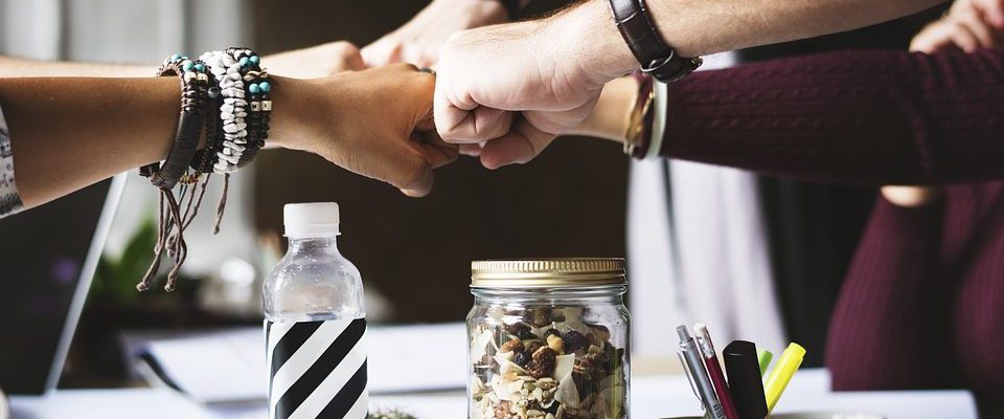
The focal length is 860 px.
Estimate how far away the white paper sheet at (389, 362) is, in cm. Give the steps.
Edges: (153, 370), (467, 354)
Physical size ≈ 36.5 cm
Size in the image = √((467 − 153)² + (370 − 354)²) = 314 px
Depth = focal length × physical size / size in the image = 860 × 36.5 / 314 = 100.0 cm
